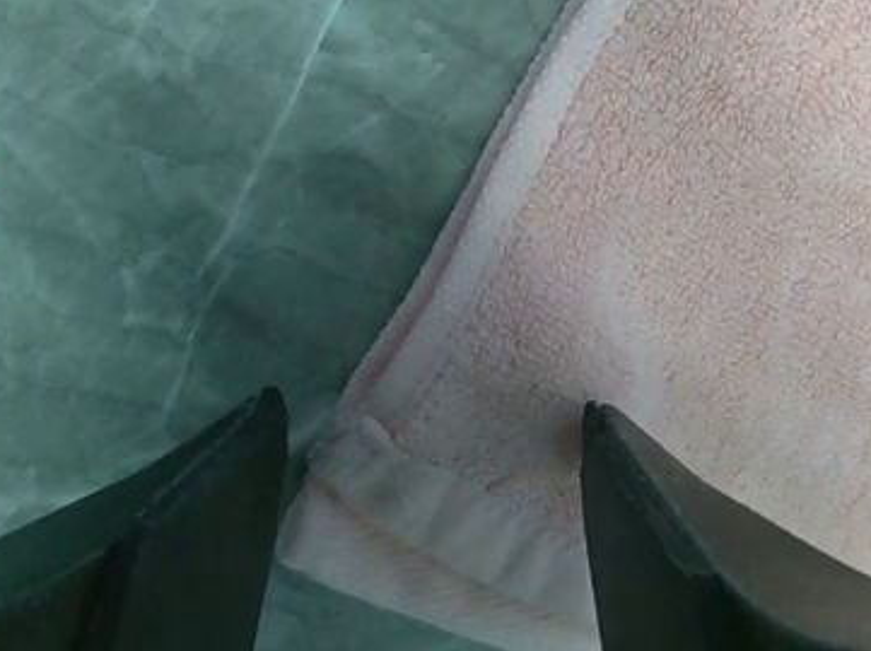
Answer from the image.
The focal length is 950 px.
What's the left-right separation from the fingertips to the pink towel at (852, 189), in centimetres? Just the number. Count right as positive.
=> +7.4
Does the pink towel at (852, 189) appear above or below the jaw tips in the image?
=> above
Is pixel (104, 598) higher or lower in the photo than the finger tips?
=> lower
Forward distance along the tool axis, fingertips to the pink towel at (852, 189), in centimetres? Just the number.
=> 4.3
